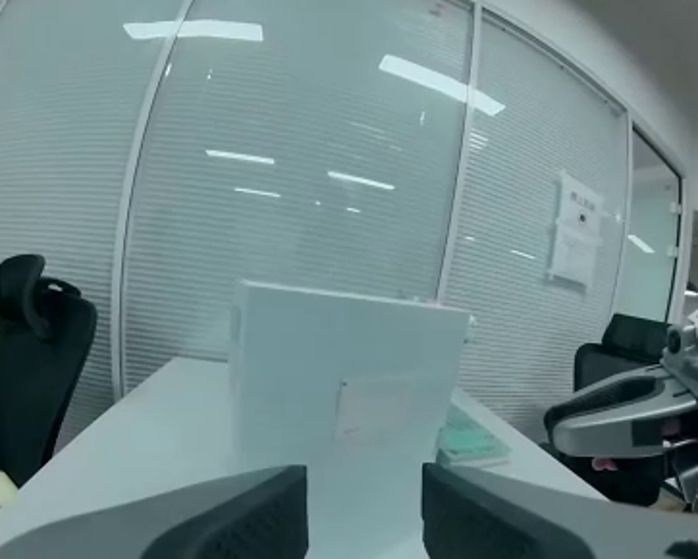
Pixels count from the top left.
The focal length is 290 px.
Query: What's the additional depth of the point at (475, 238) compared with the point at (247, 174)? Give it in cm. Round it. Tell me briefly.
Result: It's 16 cm farther away.
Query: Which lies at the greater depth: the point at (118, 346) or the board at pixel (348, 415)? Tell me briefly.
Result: The more distant is the point at (118, 346).
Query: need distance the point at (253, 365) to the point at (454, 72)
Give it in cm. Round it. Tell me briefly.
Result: It comes to 132 cm.
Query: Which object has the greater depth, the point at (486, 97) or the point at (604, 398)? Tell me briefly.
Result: Farther: the point at (486, 97)
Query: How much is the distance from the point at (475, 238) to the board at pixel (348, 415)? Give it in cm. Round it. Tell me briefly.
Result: About 102 cm, straight-line.
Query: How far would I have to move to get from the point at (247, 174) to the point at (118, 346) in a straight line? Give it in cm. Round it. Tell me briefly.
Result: My estimate is 72 cm.
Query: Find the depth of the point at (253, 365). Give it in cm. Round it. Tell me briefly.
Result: 19 cm from the camera.
